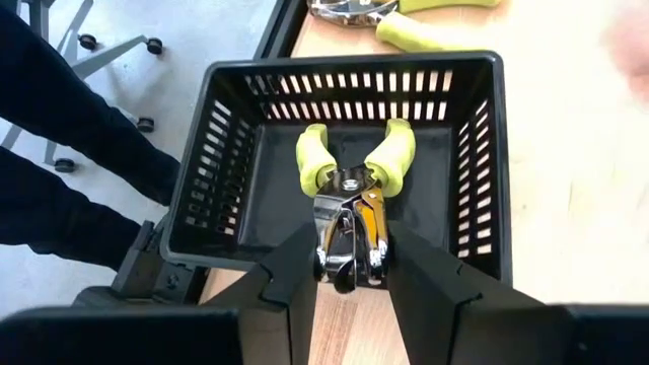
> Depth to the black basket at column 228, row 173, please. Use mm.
That's 198 mm.
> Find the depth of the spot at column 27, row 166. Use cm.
62.0 cm from the camera.
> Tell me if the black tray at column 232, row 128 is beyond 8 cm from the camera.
Yep
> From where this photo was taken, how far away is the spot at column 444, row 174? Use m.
Around 0.190 m.
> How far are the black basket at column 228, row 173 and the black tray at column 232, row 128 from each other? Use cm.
Roughly 2.8 cm.
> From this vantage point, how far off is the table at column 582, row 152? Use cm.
It's 17.9 cm away.
